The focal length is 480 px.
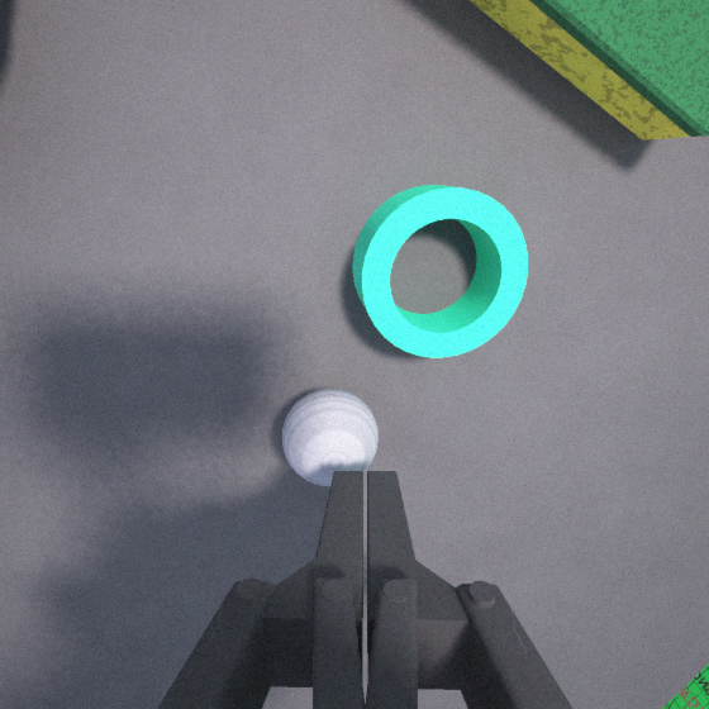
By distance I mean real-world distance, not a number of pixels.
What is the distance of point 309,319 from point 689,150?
12.9cm

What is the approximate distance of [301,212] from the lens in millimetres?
139

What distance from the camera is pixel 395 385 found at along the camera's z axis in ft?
0.539

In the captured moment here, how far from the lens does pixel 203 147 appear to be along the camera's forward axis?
130 mm

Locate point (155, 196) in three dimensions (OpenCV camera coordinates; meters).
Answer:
(-0.055, -0.044, 0.132)

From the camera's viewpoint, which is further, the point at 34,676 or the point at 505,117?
the point at 34,676

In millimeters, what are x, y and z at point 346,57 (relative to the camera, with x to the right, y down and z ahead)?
(-2, -78, 126)

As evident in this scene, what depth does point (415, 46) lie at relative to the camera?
12.8cm

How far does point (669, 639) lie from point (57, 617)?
0.277m

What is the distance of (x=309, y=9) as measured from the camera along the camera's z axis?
12.2 centimetres

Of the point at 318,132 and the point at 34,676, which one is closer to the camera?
the point at 318,132

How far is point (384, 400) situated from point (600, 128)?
0.107m

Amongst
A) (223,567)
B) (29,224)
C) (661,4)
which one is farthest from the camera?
(223,567)

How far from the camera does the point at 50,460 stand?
0.515 ft

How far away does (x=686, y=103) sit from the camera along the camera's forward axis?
11.8 cm

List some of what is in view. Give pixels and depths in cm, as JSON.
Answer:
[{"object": "ball", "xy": [329, 434], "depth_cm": 13.6}]

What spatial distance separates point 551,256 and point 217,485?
0.450 feet

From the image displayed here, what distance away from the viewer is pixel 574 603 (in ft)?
0.714
